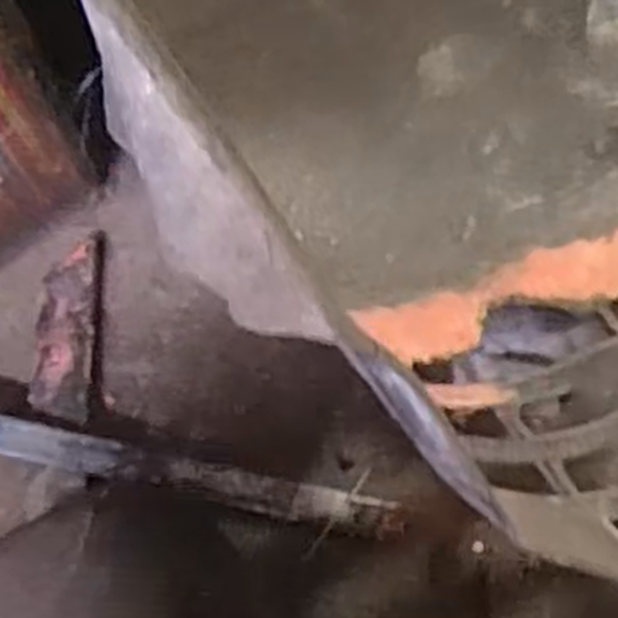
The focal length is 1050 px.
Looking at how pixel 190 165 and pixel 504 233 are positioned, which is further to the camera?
pixel 504 233

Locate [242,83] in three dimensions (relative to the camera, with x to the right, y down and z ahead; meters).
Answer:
(-0.031, -0.105, 0.489)

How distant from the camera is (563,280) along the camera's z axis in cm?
41.0

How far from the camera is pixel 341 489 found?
472 millimetres

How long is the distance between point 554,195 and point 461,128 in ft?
0.179

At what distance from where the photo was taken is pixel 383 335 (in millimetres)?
392

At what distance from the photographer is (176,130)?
0.759ft

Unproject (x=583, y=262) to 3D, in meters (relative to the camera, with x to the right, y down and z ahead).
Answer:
(0.106, -0.018, 0.413)

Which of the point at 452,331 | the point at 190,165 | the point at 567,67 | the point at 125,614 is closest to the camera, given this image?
the point at 190,165

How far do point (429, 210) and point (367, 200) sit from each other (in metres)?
0.027

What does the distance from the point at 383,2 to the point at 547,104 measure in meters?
0.097

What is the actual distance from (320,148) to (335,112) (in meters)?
0.023

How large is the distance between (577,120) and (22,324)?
26.1 cm

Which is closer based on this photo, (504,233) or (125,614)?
(125,614)

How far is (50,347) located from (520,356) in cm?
20.6

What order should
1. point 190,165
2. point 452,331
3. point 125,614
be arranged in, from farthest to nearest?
point 452,331 → point 125,614 → point 190,165

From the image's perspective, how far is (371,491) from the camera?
1.560 ft

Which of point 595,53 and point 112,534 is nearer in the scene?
point 112,534

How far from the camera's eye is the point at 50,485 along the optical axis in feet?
1.534

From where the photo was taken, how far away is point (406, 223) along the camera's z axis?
0.445 meters

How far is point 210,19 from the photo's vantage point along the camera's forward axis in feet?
1.631

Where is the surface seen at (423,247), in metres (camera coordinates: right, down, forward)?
(0.047, -0.025, 0.436)

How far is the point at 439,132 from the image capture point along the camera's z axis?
467mm
